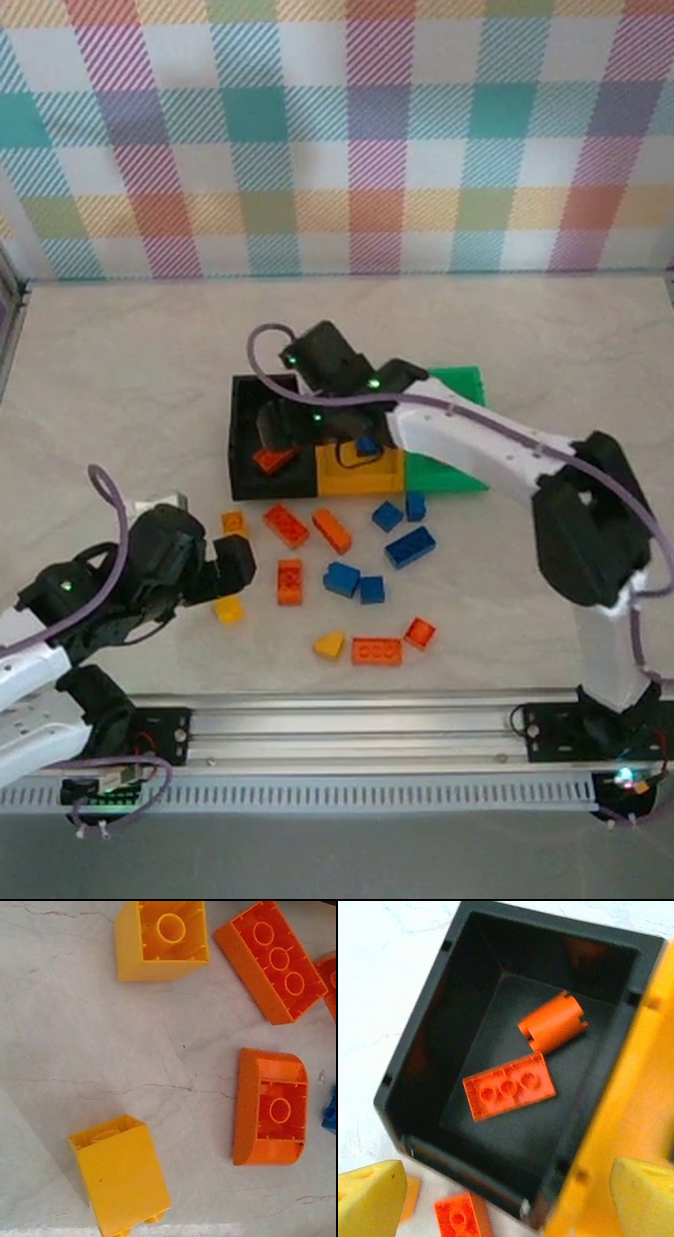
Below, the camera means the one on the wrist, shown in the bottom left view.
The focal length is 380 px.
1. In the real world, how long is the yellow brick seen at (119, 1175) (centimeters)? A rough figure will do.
I'd put the yellow brick seen at (119, 1175) at 5 centimeters.
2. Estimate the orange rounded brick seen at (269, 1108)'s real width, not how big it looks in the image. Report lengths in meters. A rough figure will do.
Around 0.04 meters across.
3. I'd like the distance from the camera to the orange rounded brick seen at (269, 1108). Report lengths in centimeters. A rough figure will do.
I'd say 19 centimeters.
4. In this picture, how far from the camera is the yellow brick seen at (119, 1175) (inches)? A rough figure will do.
I'd say 6 inches.
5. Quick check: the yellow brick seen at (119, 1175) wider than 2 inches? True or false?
False.
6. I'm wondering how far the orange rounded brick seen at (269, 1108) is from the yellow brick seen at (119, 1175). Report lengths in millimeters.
I'd say 85 millimeters.
